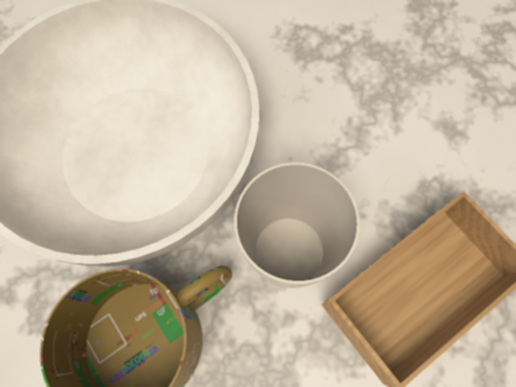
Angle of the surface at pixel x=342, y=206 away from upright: 3 deg
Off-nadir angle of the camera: 19 deg
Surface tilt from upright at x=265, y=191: 4 deg
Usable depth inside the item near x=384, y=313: 4 cm
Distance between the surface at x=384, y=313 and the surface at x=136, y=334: 17 cm
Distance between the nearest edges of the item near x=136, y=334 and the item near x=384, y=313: 6 cm
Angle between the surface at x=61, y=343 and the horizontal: 90 deg
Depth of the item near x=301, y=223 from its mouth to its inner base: 9 cm
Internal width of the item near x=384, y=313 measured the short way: 6 cm
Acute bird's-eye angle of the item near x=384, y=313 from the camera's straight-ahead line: 56 deg
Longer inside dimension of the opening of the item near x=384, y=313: 11 cm
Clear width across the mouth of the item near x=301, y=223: 6 cm
